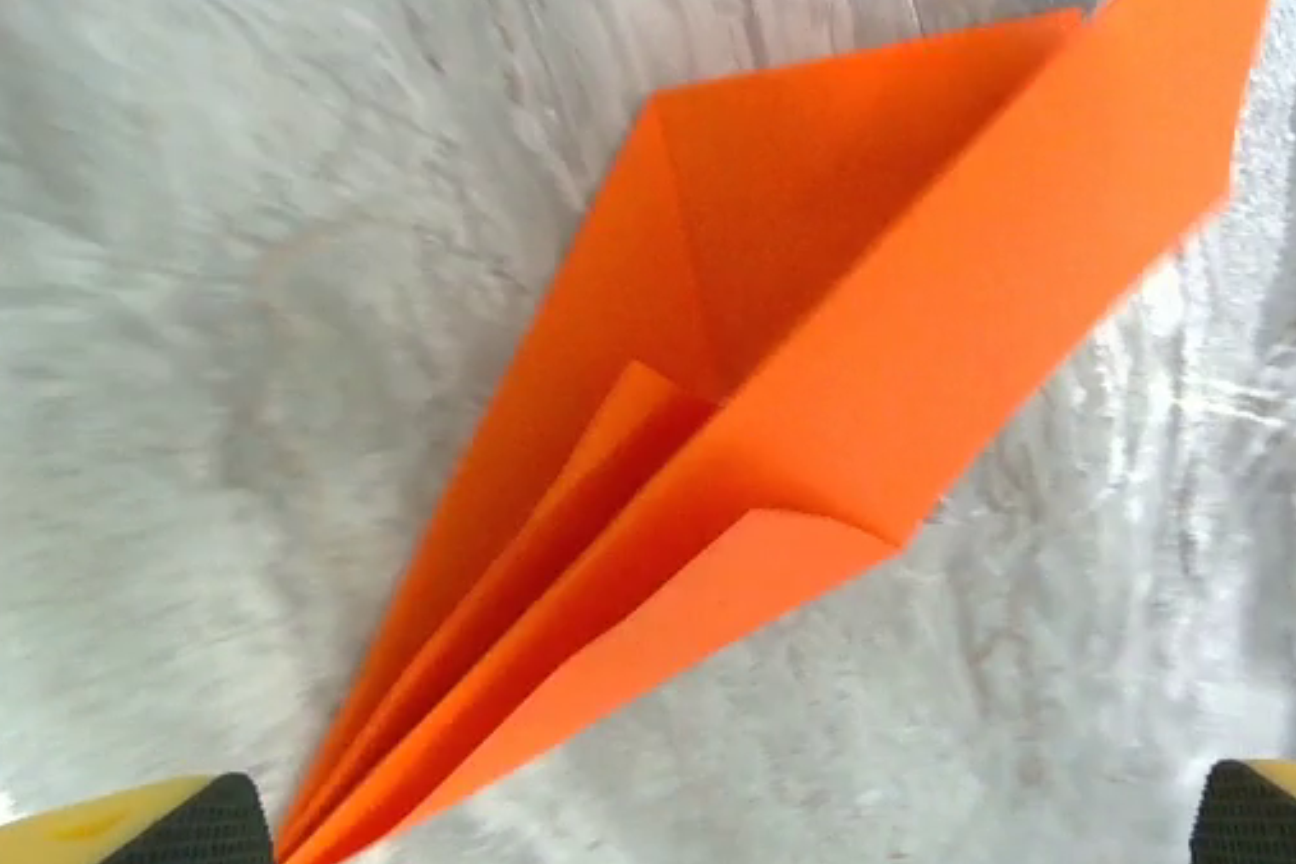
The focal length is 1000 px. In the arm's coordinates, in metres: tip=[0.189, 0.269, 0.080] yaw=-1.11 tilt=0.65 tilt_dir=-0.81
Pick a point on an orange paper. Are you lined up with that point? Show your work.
Orange paper: pixel (591, 540)
Going straight down, the gripper lands at: (471, 598)
Error right in the picture ≈ 0.018 m
Error up in the picture ≈ 0.005 m
Picture right, in the arm's axes = (cos(yaw), sin(yaw)) = (cos(-1.11), sin(-1.11)) = (0.445, -0.896)
Picture up, in the arm's axes = (-sin(yaw), cos(yaw)) = (0.896, 0.445)
Move = error right · picture right + error up · picture up = 0.018 · (0.445, -0.896) + 0.005 · (0.896, 0.445) = (0.012, -0.014) m
New position = tip + move = (0.189, 0.269) + (0.012, -0.014) = (0.201, 0.255) m
Length of the move = √(0.012² + (-0.014)²) = 0.018 m
Lined up (within 0.02 m)? 0.018 < 0.02, so yes
